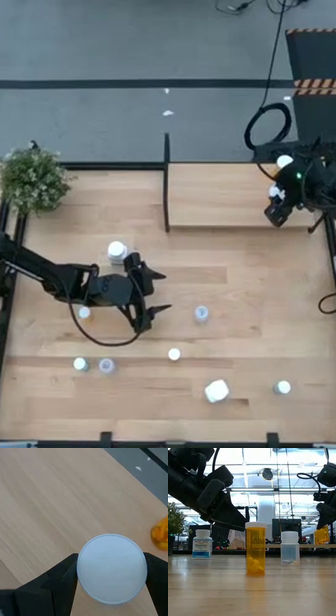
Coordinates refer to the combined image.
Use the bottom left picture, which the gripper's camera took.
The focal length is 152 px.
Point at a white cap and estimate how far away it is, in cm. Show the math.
Location: (112, 567)
Edges: (112, 534), (112, 604)
Span in the image = 604 - 534 = 70 px
Actual span ~ 4.5 cm
Depth = focal length * actual span / span in the image = 152 * 4.5 / 70 = 9.8 cm
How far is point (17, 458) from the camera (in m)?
0.19
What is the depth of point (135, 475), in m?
1.35
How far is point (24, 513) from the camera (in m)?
0.17
